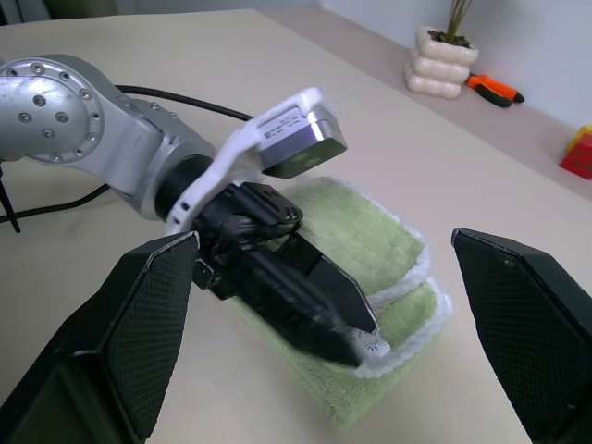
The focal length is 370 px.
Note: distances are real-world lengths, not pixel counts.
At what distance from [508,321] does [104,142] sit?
0.652ft

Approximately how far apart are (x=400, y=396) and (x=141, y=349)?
0.653 ft

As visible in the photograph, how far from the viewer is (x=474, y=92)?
62.6cm

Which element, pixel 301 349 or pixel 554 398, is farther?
pixel 301 349

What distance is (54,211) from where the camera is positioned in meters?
0.290

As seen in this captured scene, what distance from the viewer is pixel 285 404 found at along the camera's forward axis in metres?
0.215

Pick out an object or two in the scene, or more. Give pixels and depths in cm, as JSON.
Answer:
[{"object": "light green towel", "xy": [370, 242], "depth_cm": 25.0}]

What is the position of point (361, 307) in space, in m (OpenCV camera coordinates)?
(0.037, 0.045, 0.192)

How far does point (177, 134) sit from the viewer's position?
7.96 inches

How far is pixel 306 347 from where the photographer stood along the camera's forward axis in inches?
6.12

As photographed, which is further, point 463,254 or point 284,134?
point 284,134

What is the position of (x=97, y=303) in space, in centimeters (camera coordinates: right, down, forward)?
(-3.4, 1.5, 6.4)

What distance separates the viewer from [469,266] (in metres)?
0.095

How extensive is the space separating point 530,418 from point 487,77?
0.681m

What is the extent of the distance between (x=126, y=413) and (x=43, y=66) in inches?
7.38

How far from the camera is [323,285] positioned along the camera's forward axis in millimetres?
200

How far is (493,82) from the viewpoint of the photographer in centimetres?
60.6

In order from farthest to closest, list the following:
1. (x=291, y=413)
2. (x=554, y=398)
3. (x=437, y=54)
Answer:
(x=437, y=54)
(x=291, y=413)
(x=554, y=398)
